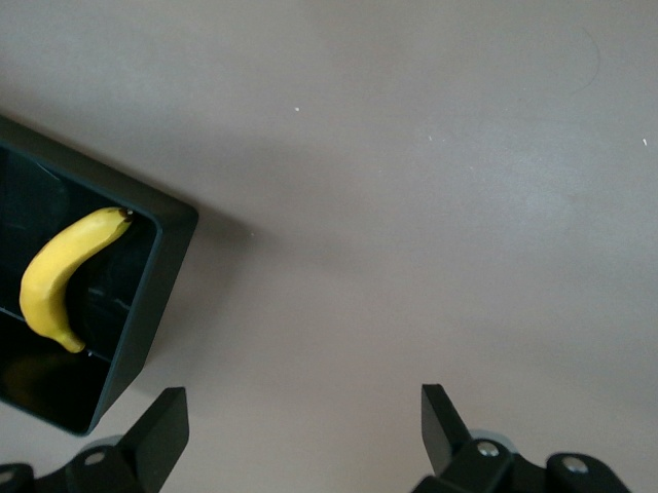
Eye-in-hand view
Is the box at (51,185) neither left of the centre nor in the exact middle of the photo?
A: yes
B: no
B
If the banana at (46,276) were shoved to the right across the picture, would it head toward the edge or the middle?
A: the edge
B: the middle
B
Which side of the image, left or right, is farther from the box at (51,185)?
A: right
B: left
A
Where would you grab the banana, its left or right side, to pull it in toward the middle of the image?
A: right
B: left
A
